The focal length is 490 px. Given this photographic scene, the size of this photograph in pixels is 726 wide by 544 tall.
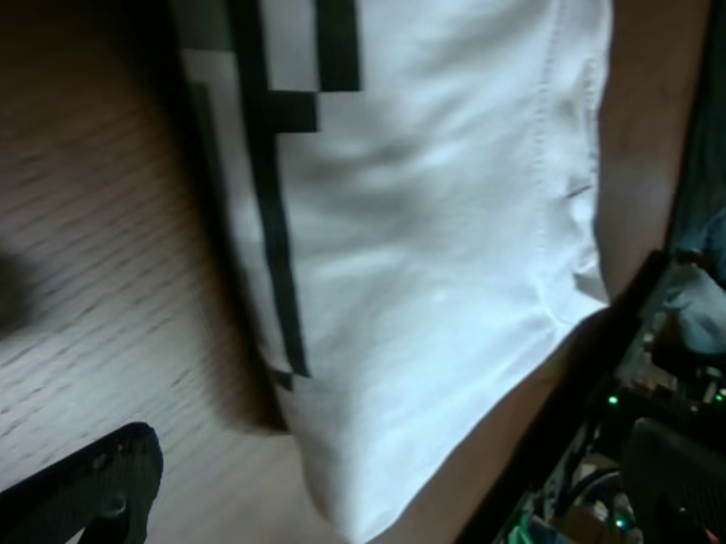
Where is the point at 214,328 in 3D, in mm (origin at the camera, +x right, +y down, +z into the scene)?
(-43, 16, 144)

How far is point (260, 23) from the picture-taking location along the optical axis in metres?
0.09

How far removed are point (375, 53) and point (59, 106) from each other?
0.212 feet

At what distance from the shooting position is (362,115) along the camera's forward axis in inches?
4.09

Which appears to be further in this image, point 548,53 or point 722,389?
point 722,389

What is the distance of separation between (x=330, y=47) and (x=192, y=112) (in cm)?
4.4

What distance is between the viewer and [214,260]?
13.7cm

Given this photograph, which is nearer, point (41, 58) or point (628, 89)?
point (41, 58)

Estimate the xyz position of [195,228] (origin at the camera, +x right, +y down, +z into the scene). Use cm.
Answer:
(-4.3, -1.1, 13.1)

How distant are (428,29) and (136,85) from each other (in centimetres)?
6.6

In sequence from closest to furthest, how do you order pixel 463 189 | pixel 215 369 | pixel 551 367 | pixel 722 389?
1. pixel 463 189
2. pixel 215 369
3. pixel 551 367
4. pixel 722 389

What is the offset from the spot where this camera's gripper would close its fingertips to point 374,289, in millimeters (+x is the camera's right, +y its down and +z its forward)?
(-2, -30, 26)

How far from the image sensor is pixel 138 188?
11.8 centimetres

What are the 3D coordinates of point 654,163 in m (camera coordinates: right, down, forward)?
(0.260, -0.096, 0.421)

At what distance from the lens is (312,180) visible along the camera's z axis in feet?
0.35

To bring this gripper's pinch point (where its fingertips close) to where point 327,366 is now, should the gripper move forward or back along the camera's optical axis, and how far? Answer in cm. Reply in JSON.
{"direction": "forward", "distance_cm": 3.1}

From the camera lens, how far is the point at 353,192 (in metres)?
0.11

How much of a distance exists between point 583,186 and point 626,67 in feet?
0.64

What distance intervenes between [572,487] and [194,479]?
0.37 m

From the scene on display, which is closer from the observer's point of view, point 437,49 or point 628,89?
point 437,49

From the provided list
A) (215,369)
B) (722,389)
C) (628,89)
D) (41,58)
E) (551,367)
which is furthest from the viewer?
(722,389)

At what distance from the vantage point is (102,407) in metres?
0.13

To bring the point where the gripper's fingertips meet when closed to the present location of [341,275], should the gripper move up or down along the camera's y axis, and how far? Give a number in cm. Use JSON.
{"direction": "up", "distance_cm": 3.3}

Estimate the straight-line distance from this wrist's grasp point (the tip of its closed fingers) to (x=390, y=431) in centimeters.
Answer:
4.7

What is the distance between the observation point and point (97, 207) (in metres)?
0.11

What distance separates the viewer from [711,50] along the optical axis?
0.43m
